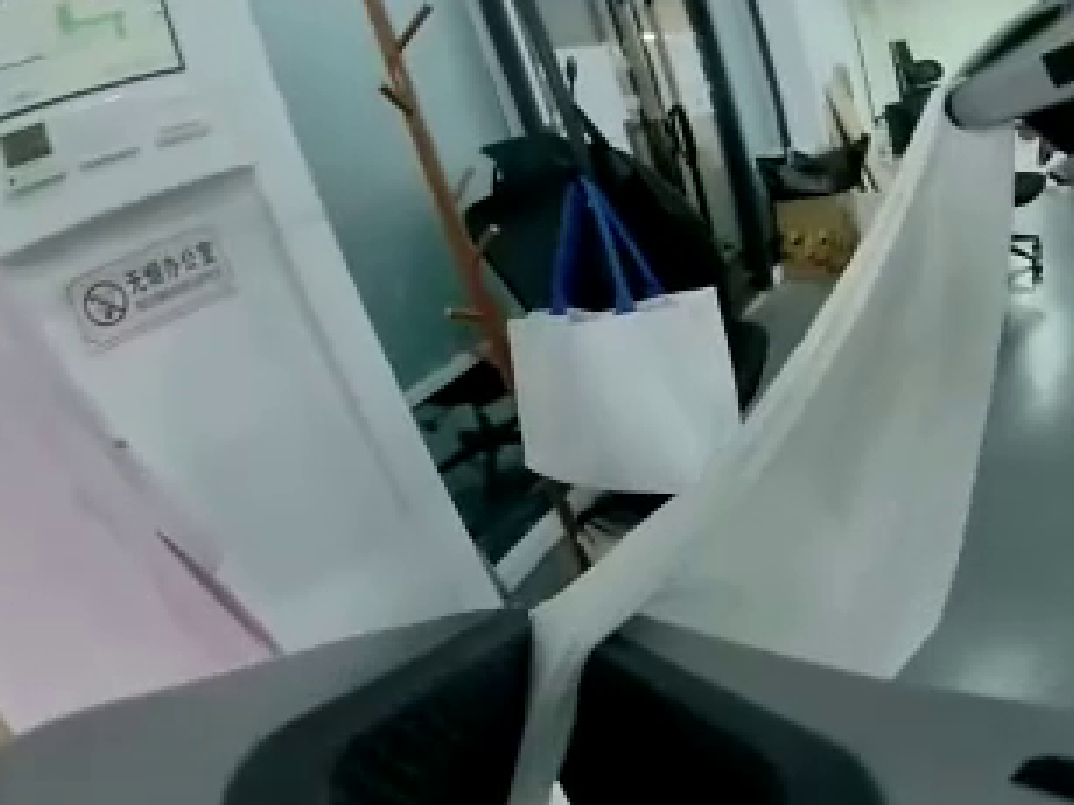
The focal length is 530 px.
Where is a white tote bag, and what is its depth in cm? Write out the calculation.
Location: (627, 400)
Edge pixels: (624, 229), (624, 488)
Apparent span = 488 − 229 = 259 px
Physical span ≈ 38.3 cm
Distance = focal length × physical span ÷ apparent span = 530 × 38.3 ÷ 259 = 78.4 cm
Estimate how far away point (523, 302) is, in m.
1.398
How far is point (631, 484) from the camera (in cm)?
77.3
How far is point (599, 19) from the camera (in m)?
1.981
